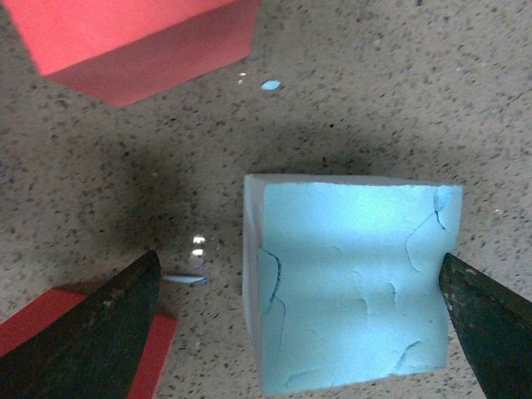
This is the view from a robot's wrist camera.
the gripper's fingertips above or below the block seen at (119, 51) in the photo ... below
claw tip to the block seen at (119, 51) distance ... 3.0 inches
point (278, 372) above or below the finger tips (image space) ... below
